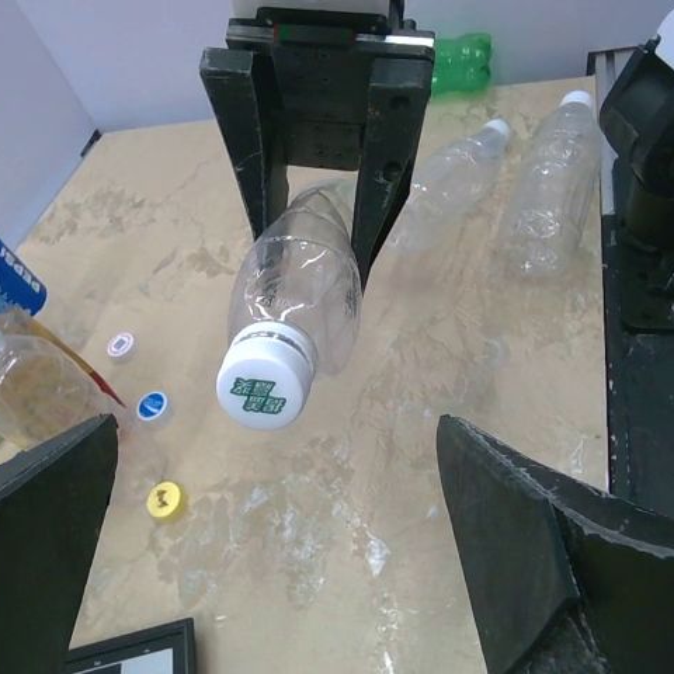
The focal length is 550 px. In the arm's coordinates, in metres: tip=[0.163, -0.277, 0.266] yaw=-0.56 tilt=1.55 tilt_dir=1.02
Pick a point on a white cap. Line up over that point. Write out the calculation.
White cap: pixel (263, 385)
Spot straight below the gripper: (416, 634)
Offset right in the image ≈ -0.009 m
Offset up in the image ≈ 0.025 m
Image right, in the arm's axes = (cos(yaw), sin(yaw)) = (cos(-0.56), sin(-0.56)) = (0.847, -0.531)
Image up, in the arm's axes = (-sin(yaw), cos(yaw)) = (0.531, 0.847)
Move = offset right * image right + offset up * image up = -0.009 * (0.847, -0.531) + 0.025 * (0.531, 0.847) = (0.006, 0.026) m
Target = tip + move = (0.163, -0.277) + (0.006, 0.026) = (0.169, -0.251) m
Distance to move = sqrt(0.006^2 + 0.026^2) = 0.027 m
Lined up to begin with (within 0.02 m)? 0.027 >= 0.02, so no
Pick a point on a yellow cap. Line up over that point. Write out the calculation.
Yellow cap: pixel (166, 501)
Spot straight below the gripper: (416, 634)
Offset right in the image ≈ -0.178 m
Offset up in the image ≈ 0.103 m
Image right, in the arm's axes = (cos(yaw), sin(yaw)) = (cos(-0.56), sin(-0.56)) = (0.847, -0.531)
Image up, in the arm's axes = (-sin(yaw), cos(yaw)) = (0.531, 0.847)
Move = offset right * image right + offset up * image up = -0.178 * (0.847, -0.531) + 0.103 * (0.531, 0.847) = (-0.096, 0.182) m
Target = tip + move = (0.163, -0.277) + (-0.096, 0.182) = (0.067, -0.095) m
Distance to move = sqrt((-0.096)^2 + 0.182^2) = 0.206 m
Lined up to begin with (within 0.02 m)? 0.206 >= 0.02, so no
